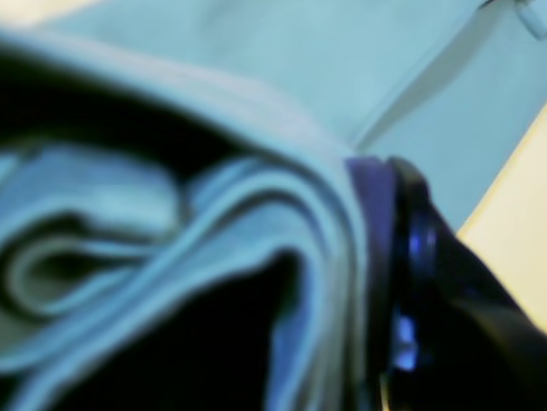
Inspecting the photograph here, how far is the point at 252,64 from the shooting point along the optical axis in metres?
0.225

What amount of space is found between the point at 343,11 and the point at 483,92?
9.3 cm

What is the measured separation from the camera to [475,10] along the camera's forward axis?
31.4cm

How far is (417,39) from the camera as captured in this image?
0.280 metres

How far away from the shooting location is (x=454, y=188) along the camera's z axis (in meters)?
0.271

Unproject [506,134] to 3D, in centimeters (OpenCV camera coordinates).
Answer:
(12.1, -3.7, 30.5)

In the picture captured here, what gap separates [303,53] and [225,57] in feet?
0.118

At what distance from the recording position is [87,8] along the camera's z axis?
19.7cm

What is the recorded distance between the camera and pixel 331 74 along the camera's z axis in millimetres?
245

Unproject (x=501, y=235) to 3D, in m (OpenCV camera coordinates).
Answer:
(0.110, 0.014, 0.282)

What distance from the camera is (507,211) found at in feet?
0.955

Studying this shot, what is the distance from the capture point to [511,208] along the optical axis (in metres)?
0.293

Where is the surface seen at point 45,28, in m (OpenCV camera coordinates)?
(-0.065, -0.051, 0.188)

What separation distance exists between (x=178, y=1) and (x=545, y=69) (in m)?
0.228

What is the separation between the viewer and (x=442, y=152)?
10.74 inches
